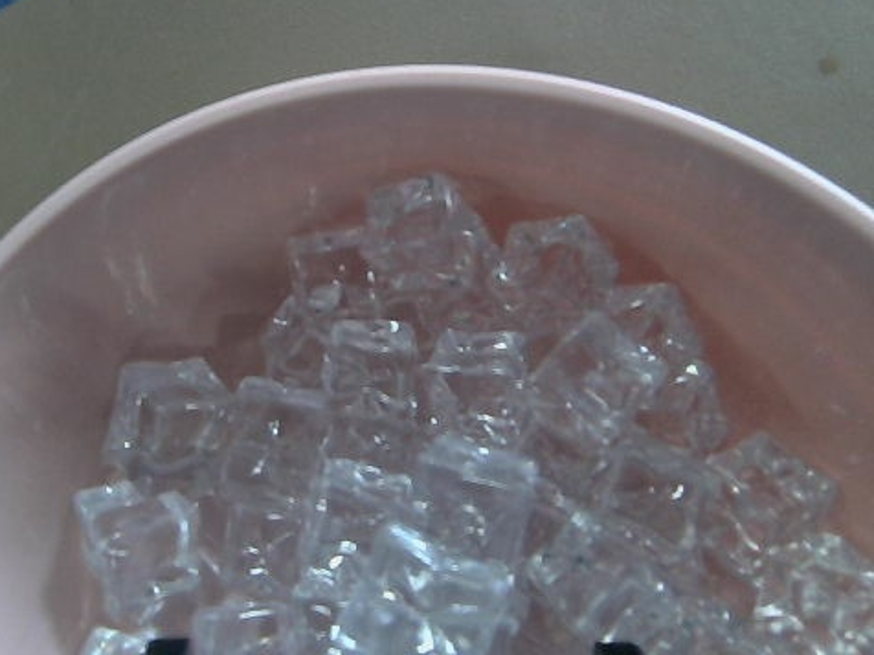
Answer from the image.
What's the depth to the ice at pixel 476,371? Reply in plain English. The z-distance from the camera to the ice at pixel 476,371 is 18.3cm.
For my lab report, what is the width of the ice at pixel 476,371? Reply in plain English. Side to side, the width of the ice at pixel 476,371 is about 2.0cm.
